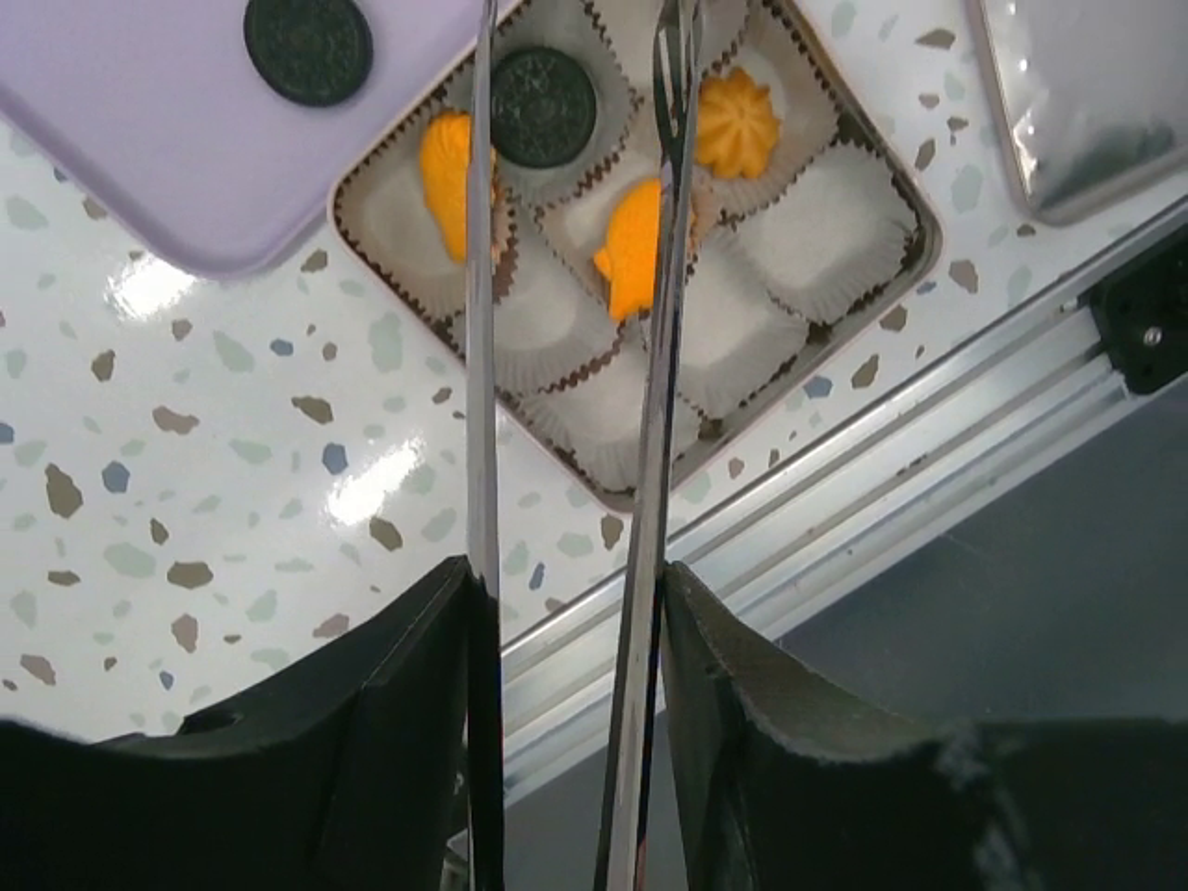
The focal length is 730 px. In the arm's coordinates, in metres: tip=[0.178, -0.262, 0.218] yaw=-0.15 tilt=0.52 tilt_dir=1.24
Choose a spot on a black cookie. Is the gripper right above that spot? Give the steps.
Black cookie: pixel (307, 41)
Going straight down, the gripper lands at: (539, 377)
Gap right in the image ≈ -0.085 m
Gap up in the image ≈ 0.130 m
Image right, in the arm's axes = (cos(yaw), sin(yaw)) = (cos(-0.15), sin(-0.15)) = (0.989, -0.149)
Image up, in the arm's axes = (-sin(yaw), cos(yaw)) = (0.149, 0.989)
Move = gap right × image right + gap up × image up = -0.085 × (0.989, -0.149) + 0.130 × (0.149, 0.989) = (-0.065, 0.141) m
Target = tip + move = (0.178, -0.262) + (-0.065, 0.141) = (0.113, -0.121) m
Length of the move = √((-0.065)² + 0.141²) = 0.155 m
Lined up (within 0.02 m)? 0.155 ≥ 0.02, so no
